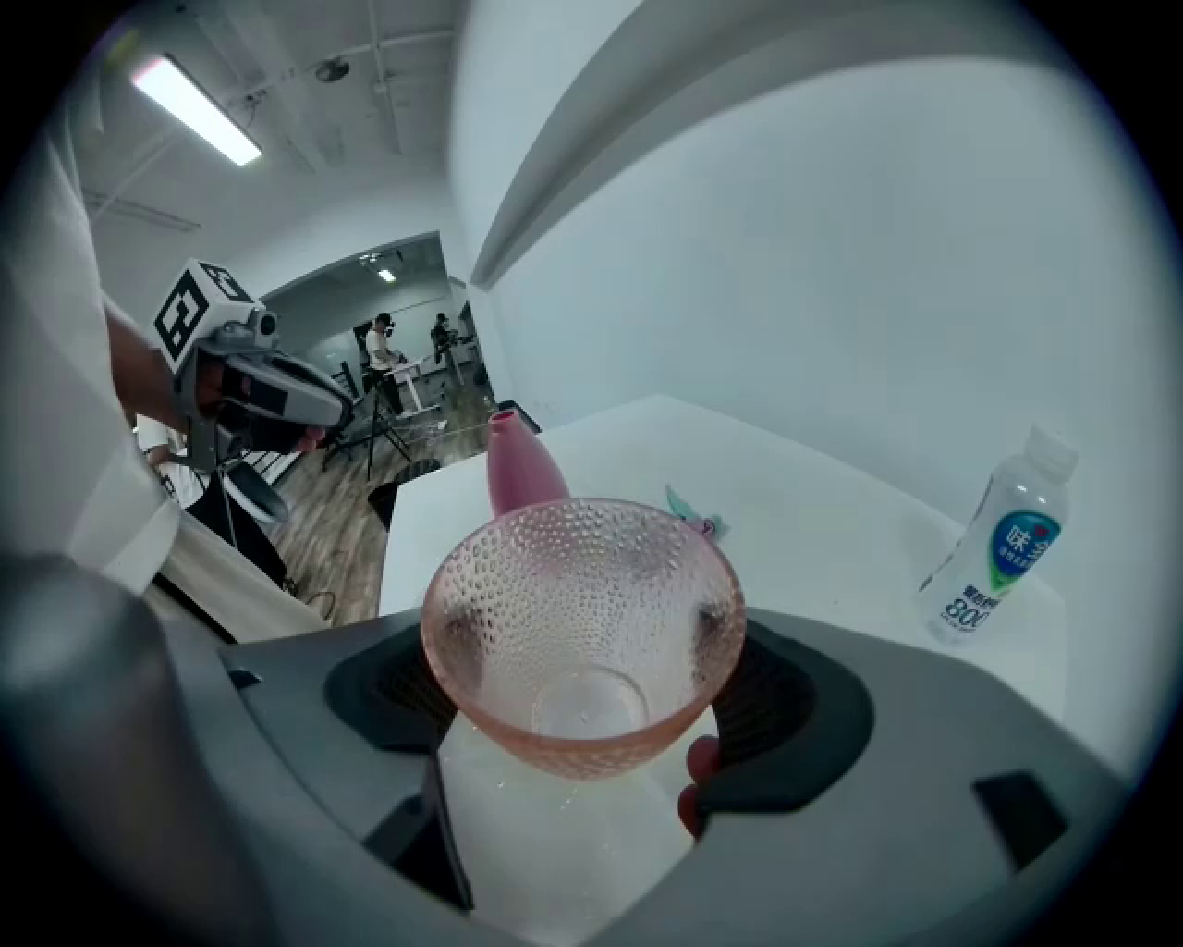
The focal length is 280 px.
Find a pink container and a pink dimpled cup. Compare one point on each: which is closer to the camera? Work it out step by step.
Pink container: pixel (524, 472), depth ≈ 24.3 cm
Pink dimpled cup: pixel (585, 626), depth ≈ 9.5 cm
Comparison: 9.5 < 24.3
Closer: pink dimpled cup
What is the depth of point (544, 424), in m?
2.287
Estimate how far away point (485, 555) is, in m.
0.082
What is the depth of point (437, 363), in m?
4.748
